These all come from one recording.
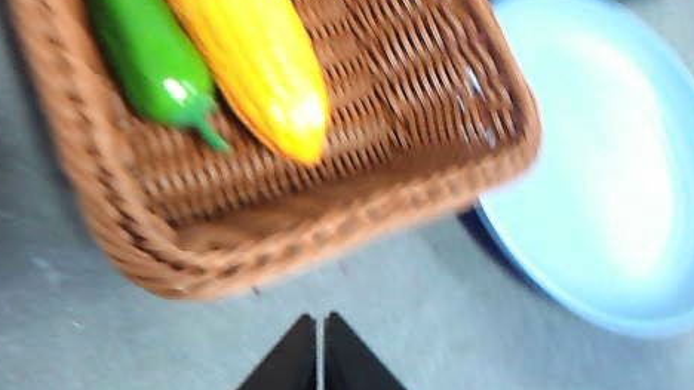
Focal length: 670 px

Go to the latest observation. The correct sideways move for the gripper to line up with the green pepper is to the left.
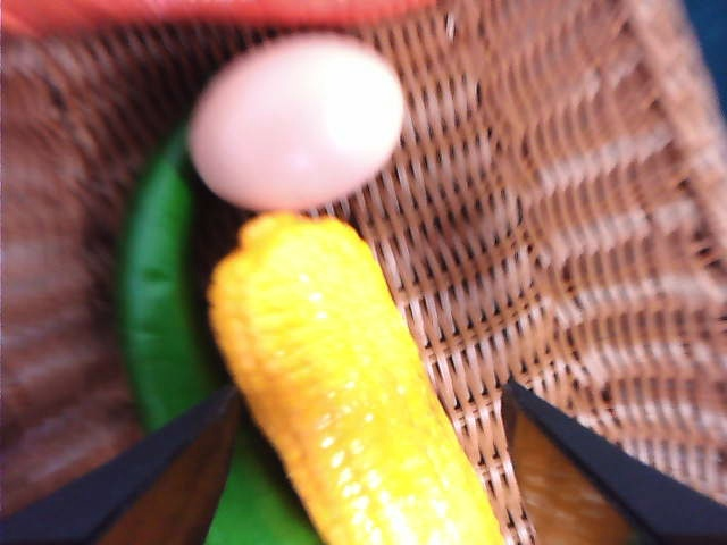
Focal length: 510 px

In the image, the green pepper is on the left.
